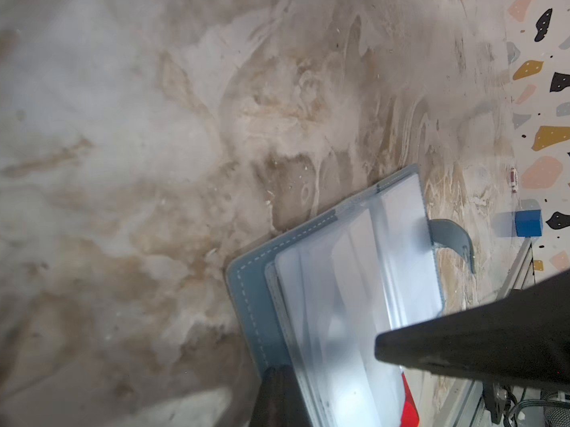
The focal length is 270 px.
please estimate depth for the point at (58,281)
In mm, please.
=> 59 mm.
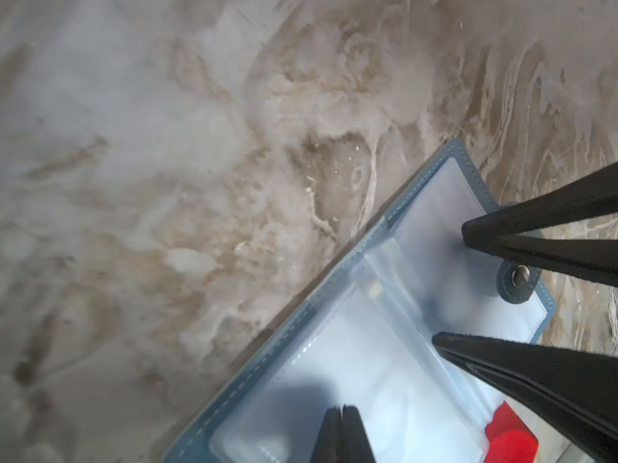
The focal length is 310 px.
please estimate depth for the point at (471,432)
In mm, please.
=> 130 mm.
